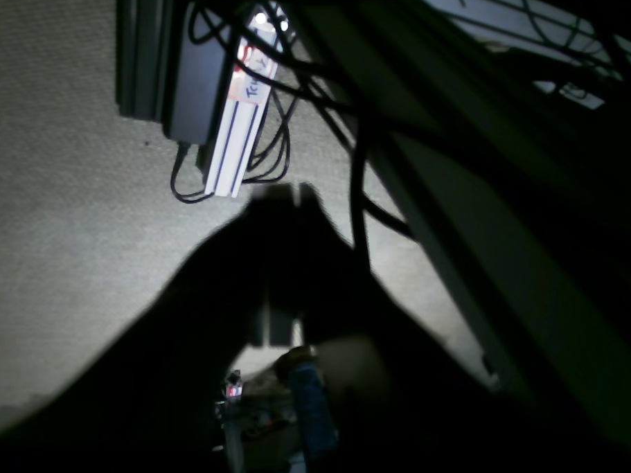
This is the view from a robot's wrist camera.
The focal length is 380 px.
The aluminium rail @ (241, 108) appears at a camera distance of 54 cm.
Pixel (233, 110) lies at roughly 54 cm from the camera.
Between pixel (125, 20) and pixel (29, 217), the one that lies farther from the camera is pixel (29, 217).
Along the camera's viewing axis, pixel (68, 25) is 46 cm out.
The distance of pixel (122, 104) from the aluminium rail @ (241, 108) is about 17 cm.
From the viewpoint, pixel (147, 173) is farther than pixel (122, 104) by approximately 13 cm.
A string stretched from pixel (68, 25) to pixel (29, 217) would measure 36 cm.
